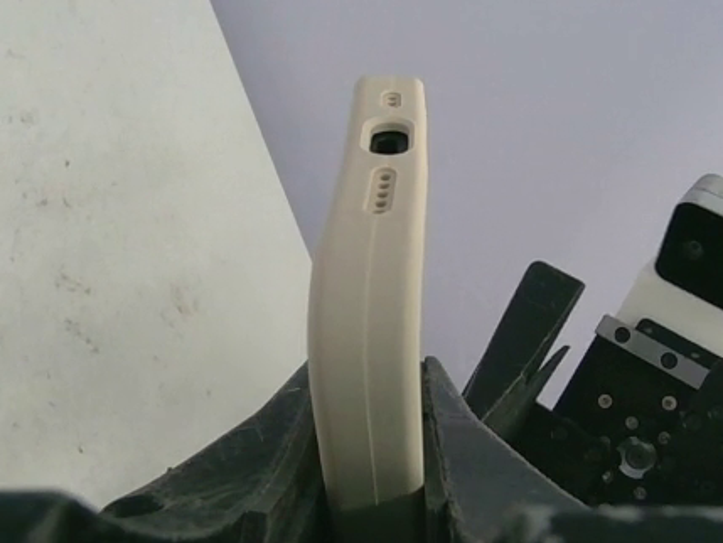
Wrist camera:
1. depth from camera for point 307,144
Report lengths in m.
0.820m.
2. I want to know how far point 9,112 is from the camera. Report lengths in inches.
17.8in.
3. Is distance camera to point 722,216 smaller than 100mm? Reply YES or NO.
NO.
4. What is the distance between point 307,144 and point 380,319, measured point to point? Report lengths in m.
0.756m.
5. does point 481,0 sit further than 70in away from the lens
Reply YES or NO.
NO.
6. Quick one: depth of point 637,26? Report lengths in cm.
70.7cm.
